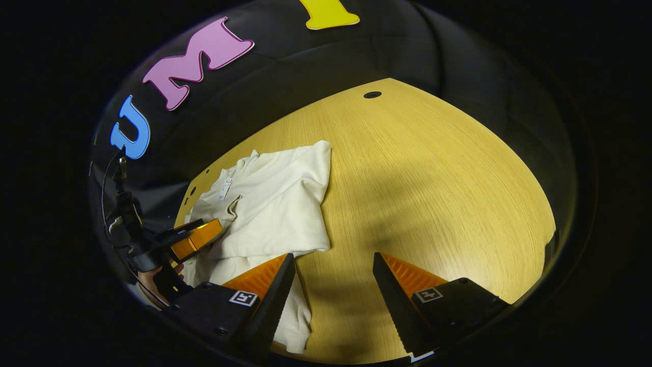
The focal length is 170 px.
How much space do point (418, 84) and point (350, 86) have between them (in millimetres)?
280

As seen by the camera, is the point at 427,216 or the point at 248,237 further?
the point at 248,237

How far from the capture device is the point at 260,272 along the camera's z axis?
4.07 inches

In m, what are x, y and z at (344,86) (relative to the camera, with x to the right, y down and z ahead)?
(0.061, -0.408, 0.478)

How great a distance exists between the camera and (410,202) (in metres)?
0.190

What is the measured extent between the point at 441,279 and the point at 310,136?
394 millimetres

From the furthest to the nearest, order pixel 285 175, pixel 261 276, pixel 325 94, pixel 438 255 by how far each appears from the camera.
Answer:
1. pixel 325 94
2. pixel 285 175
3. pixel 438 255
4. pixel 261 276

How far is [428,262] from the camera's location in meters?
0.139

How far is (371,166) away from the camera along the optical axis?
9.82 inches

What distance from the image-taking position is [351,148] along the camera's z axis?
29.5 centimetres

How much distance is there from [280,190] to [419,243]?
9.30 inches

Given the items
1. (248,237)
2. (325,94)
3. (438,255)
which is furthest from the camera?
(325,94)

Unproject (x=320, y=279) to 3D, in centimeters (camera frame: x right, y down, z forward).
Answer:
(-0.9, 13.4, 17.9)

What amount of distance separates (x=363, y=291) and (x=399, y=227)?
0.098 m

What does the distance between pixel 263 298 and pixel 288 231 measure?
4.82 inches

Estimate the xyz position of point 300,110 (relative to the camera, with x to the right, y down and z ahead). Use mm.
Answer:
(-93, -311, 520)

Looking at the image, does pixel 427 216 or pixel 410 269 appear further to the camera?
pixel 427 216

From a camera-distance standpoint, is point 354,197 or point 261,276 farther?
point 354,197

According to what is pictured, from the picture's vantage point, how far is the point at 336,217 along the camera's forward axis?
0.225 metres

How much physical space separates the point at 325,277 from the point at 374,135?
28.3cm

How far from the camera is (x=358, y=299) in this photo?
14.5 cm

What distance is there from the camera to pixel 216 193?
16.77 inches

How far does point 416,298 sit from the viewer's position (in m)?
0.058
